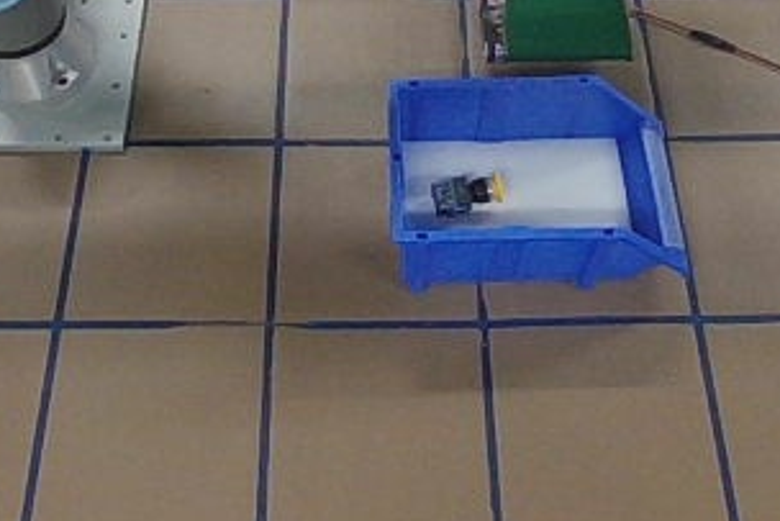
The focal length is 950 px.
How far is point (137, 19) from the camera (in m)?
1.266
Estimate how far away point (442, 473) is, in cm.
97.9
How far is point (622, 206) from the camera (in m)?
1.090
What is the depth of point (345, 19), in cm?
127.4
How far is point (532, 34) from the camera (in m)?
1.171
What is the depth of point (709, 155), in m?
1.164
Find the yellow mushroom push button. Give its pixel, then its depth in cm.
(452, 196), 108.1 cm
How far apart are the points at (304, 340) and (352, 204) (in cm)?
18.0
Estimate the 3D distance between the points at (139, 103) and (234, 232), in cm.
22.9
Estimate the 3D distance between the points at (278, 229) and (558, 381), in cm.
36.3
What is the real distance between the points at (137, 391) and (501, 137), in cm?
51.1
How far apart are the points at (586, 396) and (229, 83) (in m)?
0.586
